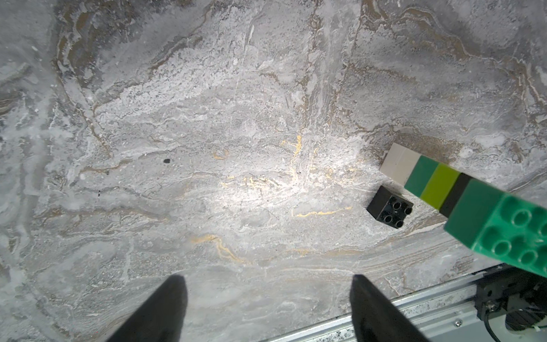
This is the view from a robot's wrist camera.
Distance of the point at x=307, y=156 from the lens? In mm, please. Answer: 231
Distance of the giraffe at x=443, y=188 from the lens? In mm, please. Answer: 168
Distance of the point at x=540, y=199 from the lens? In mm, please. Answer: 303
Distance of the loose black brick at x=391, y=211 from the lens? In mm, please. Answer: 248
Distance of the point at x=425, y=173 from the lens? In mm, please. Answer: 188
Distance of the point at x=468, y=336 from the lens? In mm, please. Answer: 374
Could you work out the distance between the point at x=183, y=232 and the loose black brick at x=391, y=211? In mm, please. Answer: 218
